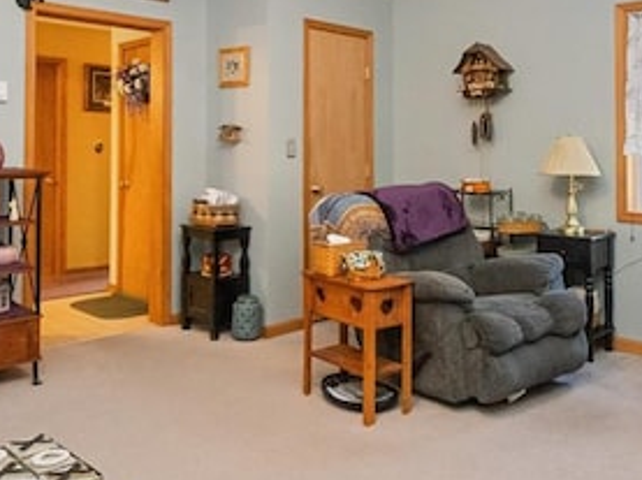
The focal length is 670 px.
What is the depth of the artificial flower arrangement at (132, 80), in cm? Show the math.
Edges: (134, 61), (134, 104)
Real span ≈ 32.6 cm
Span in pixels = 104 - 61 = 43 px
Distance = focal length × real span / span in pixels = 670 × 32.6 / 43 = 508.0 cm
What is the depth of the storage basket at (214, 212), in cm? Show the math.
Edges: (190, 211), (240, 215)
Real span ≈ 33.8 cm
Span in pixels = √((240 - 190)² + (215 - 211)²) = 50 px
Distance = focal length × real span / span in pixels = 670 × 33.8 / 50 = 452.9 cm
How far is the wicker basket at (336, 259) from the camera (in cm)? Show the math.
Edges: (308, 249), (365, 250)
Real span ≈ 27.5 cm
Span in pixels = √((365 - 308)² + (250 - 249)²) = 57 px
Distance = focal length × real span / span in pixels = 670 × 27.5 / 57 = 323.2 cm
